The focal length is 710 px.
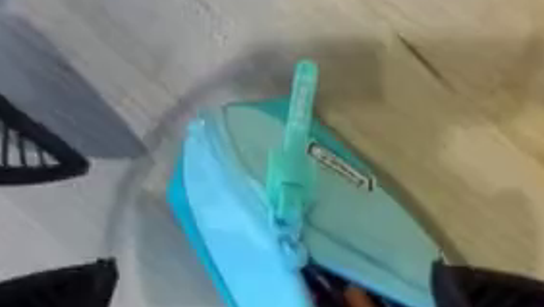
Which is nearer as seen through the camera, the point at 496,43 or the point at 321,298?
the point at 321,298

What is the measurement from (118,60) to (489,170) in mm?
183

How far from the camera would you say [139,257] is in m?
0.345

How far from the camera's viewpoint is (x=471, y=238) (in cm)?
34.2

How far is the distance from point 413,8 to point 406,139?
0.198ft

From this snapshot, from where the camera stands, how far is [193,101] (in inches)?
13.32

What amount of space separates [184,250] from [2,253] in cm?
9.0

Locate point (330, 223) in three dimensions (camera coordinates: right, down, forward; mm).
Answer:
(21, 25, 253)

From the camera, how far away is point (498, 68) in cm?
33.5

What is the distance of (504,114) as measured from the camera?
1.103 feet

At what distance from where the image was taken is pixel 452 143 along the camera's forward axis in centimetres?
33.8

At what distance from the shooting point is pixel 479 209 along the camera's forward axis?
0.340 metres

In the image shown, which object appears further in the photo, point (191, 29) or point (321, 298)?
point (191, 29)

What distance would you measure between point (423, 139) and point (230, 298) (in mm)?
118

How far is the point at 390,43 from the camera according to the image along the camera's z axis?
334 millimetres

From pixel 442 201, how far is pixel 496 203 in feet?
0.085

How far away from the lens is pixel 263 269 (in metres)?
0.258

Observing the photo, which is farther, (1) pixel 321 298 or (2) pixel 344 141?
(2) pixel 344 141

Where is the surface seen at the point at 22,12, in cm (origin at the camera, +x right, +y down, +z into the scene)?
(-11.7, -6.5, 33.6)

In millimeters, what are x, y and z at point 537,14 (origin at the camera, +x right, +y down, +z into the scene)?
(122, -63, 332)

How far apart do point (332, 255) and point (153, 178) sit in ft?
0.417
